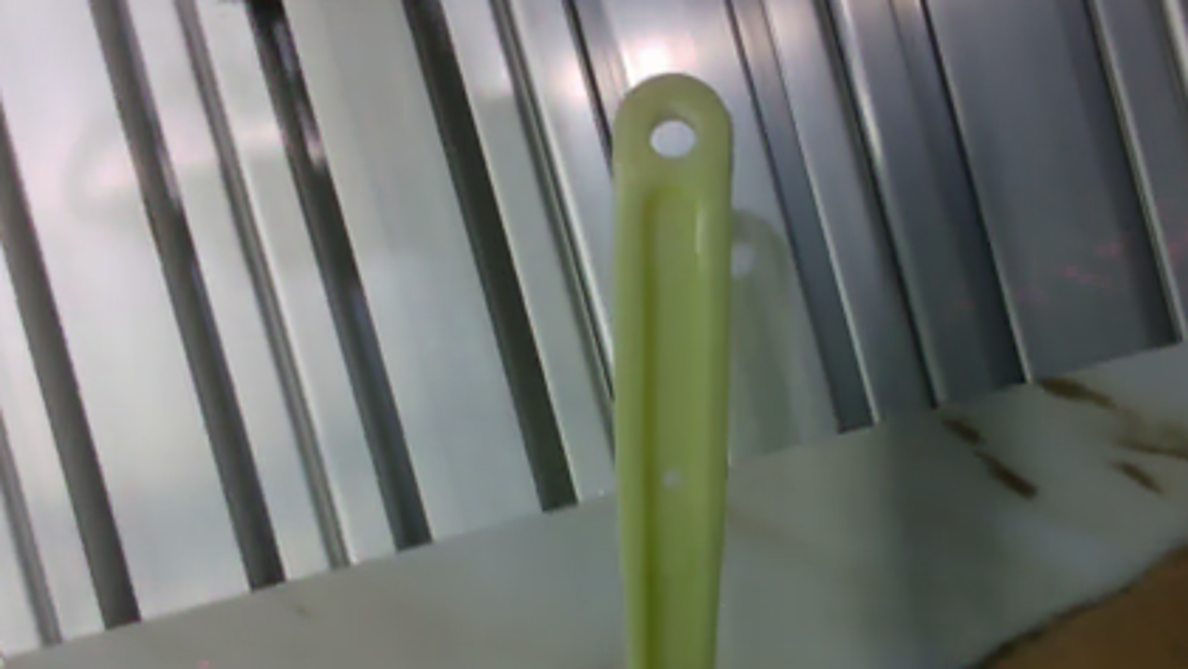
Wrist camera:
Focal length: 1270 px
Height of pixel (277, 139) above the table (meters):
0.000
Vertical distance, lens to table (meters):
0.327
